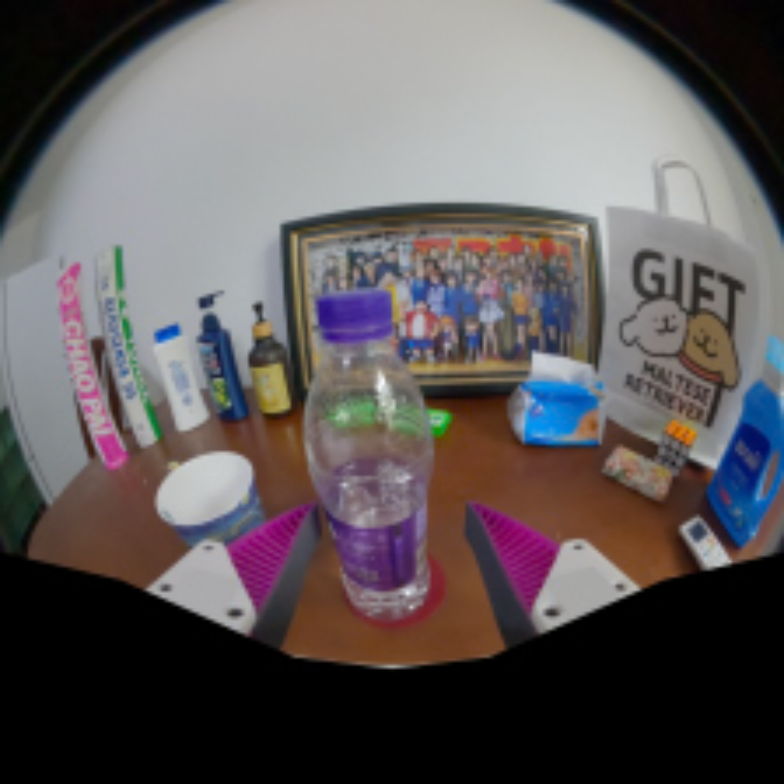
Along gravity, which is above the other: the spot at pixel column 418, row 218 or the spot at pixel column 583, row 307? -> spot at pixel column 418, row 218
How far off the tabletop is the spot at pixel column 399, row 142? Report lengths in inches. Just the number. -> 19.8
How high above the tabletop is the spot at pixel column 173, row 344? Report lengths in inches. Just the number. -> 6.7
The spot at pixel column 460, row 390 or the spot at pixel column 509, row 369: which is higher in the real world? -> spot at pixel column 509, row 369
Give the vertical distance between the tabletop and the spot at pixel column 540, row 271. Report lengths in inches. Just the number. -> 8.9
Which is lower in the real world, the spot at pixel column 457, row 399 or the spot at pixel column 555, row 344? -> spot at pixel column 457, row 399
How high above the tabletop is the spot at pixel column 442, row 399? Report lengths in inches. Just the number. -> 0.0
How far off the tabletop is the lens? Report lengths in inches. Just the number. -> 9.6
